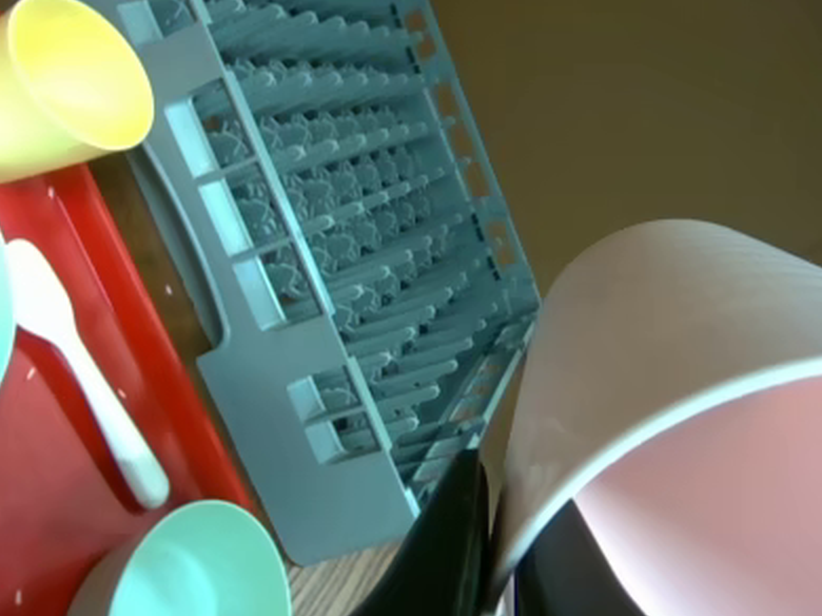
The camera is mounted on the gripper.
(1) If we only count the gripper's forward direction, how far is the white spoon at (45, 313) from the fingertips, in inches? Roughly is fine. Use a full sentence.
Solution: The forward distance from the fingertips along the gripper's axis to the white spoon at (45, 313) is 9in.
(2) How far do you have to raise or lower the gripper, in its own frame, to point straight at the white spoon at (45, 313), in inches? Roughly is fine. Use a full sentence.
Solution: For the arm to point straight at the white spoon at (45, 313), its up/down shift in the gripper frame is 4in down.
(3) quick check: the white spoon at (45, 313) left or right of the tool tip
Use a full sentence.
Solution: Horizontally, the white spoon at (45, 313) is offset from the gripper to the left.
